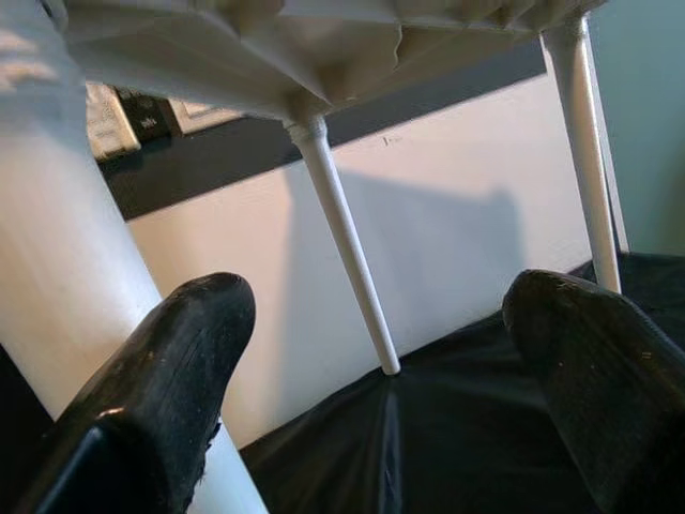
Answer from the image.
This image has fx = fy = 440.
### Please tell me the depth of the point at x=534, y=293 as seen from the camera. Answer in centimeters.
9.0 cm

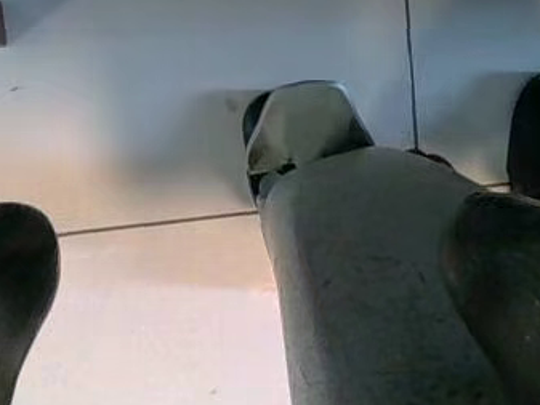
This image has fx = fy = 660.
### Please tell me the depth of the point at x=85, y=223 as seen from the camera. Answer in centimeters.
57.8 cm

